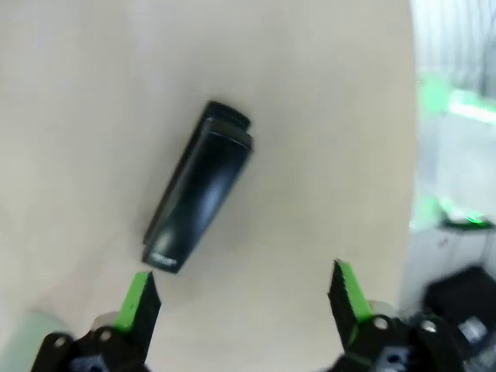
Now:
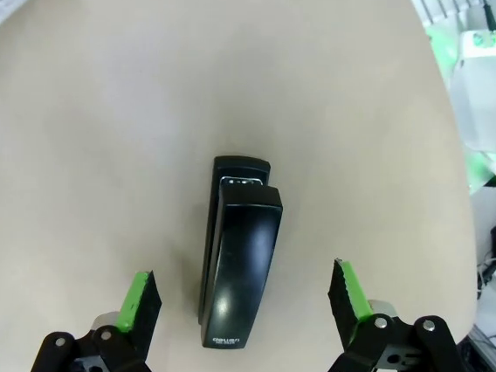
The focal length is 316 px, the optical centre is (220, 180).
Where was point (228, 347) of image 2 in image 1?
[164, 268]
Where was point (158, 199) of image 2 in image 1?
[148, 120]
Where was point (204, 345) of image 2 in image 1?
[143, 260]
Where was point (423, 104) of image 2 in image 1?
[394, 124]
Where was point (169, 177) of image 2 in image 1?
[164, 105]
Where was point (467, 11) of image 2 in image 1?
[469, 72]
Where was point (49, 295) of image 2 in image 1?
[17, 179]
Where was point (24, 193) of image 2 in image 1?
[32, 78]
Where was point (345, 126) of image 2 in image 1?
[322, 115]
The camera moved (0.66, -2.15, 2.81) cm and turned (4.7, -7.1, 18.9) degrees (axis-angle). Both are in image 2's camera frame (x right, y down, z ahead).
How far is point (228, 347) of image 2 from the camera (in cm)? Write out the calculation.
In image 1: (164, 268)
Lens distortion: too large to triangulate
Depth ≈ 18.3 cm
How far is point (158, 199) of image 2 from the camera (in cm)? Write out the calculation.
In image 1: (148, 120)
Lens distortion: small
Corrected for the turn = (148, 120) rotated by (-4.7, 7.1, -18.9) degrees = (177, 166)
Disparity in y = 166 - 199 = -33 px
Pixels from centre = 166 - 180 = -14 px
Depth = (focal length × move down - pixels from centre × move ahead) / disparity = (316 × (-2.15) - (-14) × 2.81) / (-33) = (-679.4 - (-39.34)) / (-33) = -640.06 / (-33) = 19.4 cm
